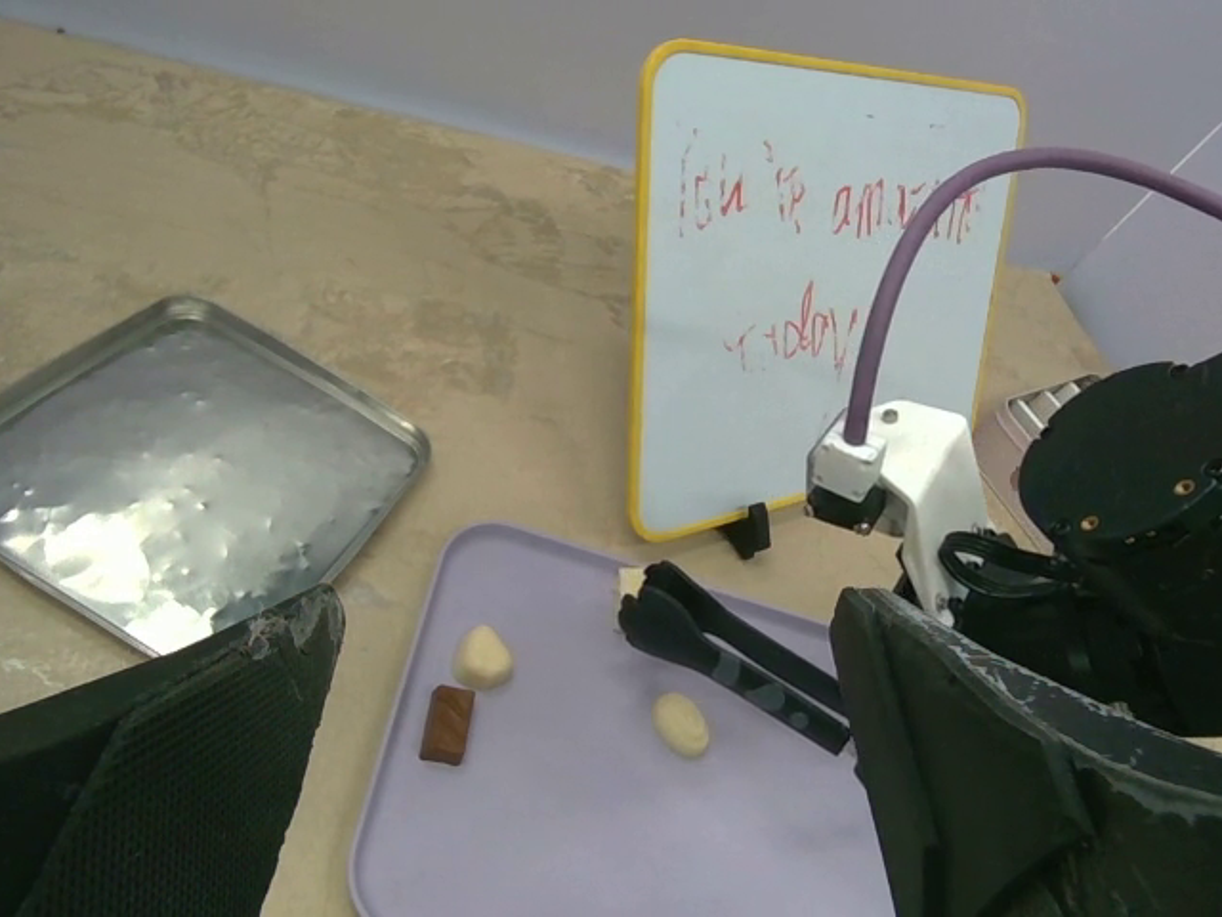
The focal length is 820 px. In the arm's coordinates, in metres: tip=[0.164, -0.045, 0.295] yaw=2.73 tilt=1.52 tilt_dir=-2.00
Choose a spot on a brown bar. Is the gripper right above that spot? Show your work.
Brown bar: at (447, 725)
Going straight down, the gripper lands at: (387, 911)
Error right in the image ≈ 0.011 m
Error up in the image ≈ 0.080 m
Image right, in the arm's axes = (cos(yaw), sin(yaw)) = (cos(2.73), sin(2.73)) = (-0.916, 0.400)
Image up, in the arm's axes = (-sin(yaw), cos(yaw)) = (-0.400, -0.916)
Move = error right × image right + error up × image up = 0.011 × (-0.916, 0.400) + 0.080 × (-0.400, -0.916) = (-0.042, -0.069) m
Target = tip + move = (0.164, -0.045) + (-0.042, -0.069) = (0.122, -0.114) m
Length of the move = √((-0.042)² + (-0.069)²) = 0.081 m
Lined up (within 0.02 m)? 0.081 ≥ 0.02, so no
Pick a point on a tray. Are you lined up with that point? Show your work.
Tray: at (182, 472)
Going straight down, the gripper lands at: (387, 911)
Error right in the image ≈ -0.146 m
Error up in the image ≈ 0.195 m
Image right, in the arm's axes = (cos(yaw), sin(yaw)) = (cos(2.73), sin(2.73)) = (-0.916, 0.400)
Image up, in the arm's axes = (-sin(yaw), cos(yaw)) = (-0.400, -0.916)
Move = error right × image right + error up × image up = -0.146 × (-0.916, 0.400) + 0.195 × (-0.400, -0.916) = (0.056, -0.237) m
Target = tip + move = (0.164, -0.045) + (0.056, -0.237) = (0.220, -0.282) m
Length of the move = √(0.056² + (-0.237)²) = 0.244 m
Lined up (within 0.02 m)? 0.244 ≥ 0.02, so no
